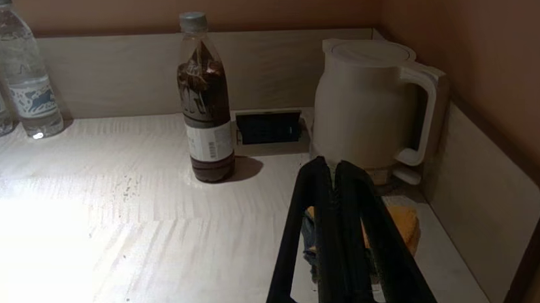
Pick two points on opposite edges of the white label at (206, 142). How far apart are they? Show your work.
Real size ≈ 6.0 cm
Edge pixels: (188, 143), (231, 141)
Apparent size = sqrt((231 - 188)^2 + (143 - 141)^2) = 43 px
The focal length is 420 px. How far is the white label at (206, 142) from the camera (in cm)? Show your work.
Depth = focal length * real size / apparent size = 420 * 6.0 / 43 = 58.6 cm
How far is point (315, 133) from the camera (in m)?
0.626
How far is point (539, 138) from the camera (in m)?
0.390
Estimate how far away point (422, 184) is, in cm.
60.3
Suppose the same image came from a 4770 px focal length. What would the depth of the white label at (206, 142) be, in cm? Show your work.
Depth = focal length * real size / apparent size = 4770 * 6.0 / 43 = 665.6 cm
